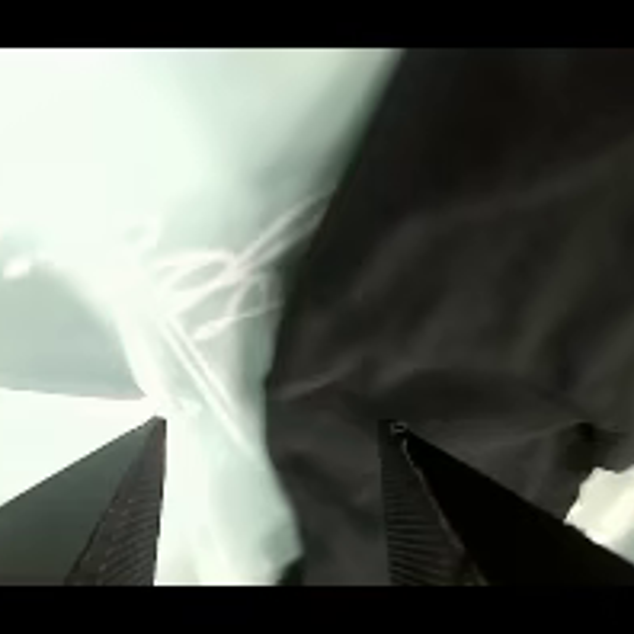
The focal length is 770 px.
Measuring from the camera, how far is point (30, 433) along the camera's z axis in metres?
0.202

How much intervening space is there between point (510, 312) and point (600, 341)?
6.8cm

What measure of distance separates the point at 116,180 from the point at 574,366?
22.1cm

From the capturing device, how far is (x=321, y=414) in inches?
10.41

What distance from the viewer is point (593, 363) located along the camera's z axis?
1.086ft

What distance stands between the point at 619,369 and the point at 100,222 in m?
0.260

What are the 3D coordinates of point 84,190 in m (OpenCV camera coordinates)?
(-0.051, -0.028, 0.169)

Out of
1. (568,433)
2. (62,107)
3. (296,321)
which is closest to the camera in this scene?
(62,107)

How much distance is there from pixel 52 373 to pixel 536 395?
0.202 m

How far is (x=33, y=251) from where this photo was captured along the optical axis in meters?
0.171

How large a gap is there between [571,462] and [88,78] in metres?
0.332

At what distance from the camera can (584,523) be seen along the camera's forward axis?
475mm

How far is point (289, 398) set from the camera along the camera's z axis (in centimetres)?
25.3

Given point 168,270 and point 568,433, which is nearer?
point 168,270

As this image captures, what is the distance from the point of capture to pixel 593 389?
1.133 ft

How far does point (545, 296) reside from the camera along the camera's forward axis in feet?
0.937

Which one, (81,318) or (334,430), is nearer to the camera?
(81,318)

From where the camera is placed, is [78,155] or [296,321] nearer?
[78,155]

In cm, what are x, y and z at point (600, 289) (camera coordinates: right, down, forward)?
(11.2, -1.1, 30.8)

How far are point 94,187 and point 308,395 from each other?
0.371ft

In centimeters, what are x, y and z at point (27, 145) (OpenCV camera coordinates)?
(-5.9, -3.5, 15.5)

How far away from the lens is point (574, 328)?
311 mm

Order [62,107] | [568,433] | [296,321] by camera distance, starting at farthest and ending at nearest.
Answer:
[568,433] → [296,321] → [62,107]
